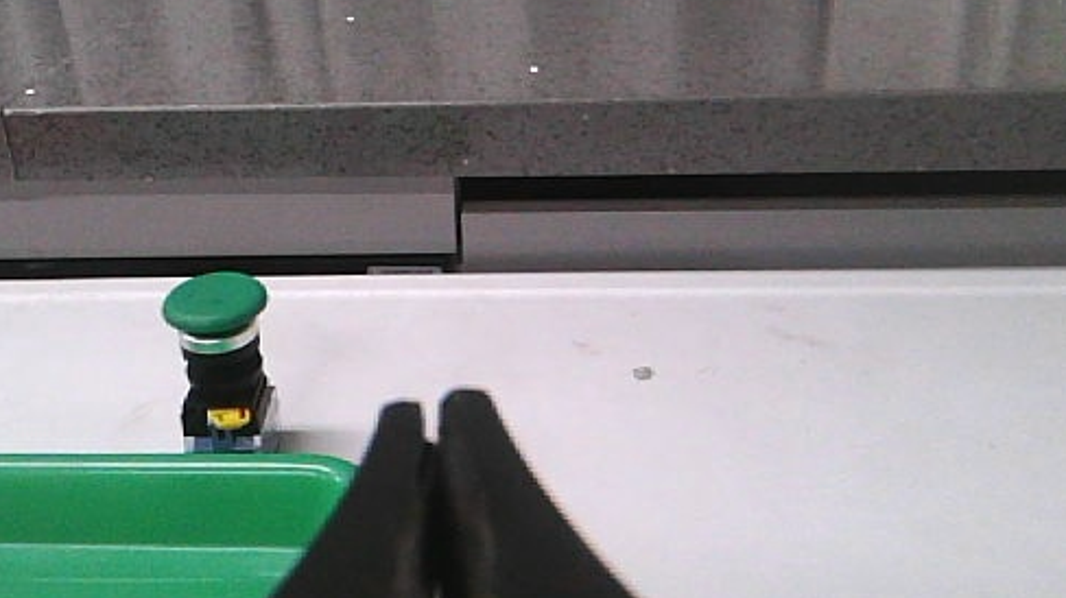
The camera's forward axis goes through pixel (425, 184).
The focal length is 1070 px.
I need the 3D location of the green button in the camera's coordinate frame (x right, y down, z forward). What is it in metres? (-0.075, 0.043, 0.396)
